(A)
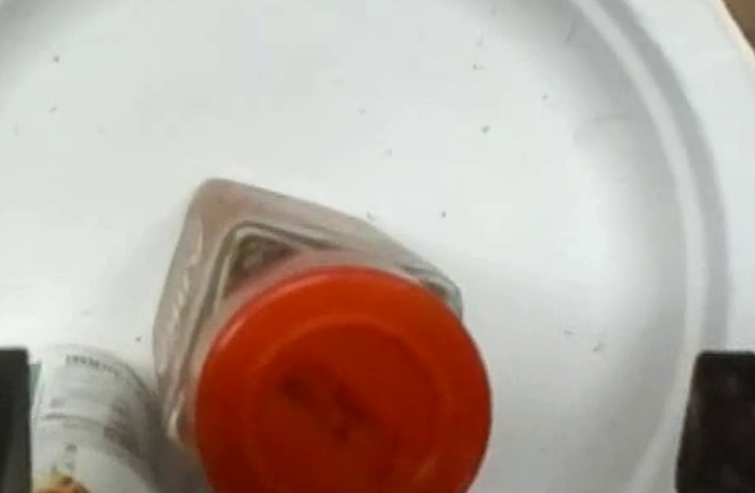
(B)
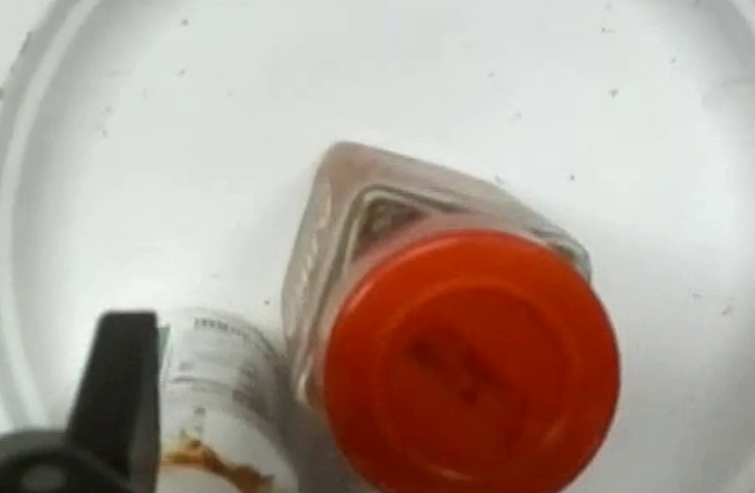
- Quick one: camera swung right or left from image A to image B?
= left
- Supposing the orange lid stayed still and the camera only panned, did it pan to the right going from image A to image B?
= no
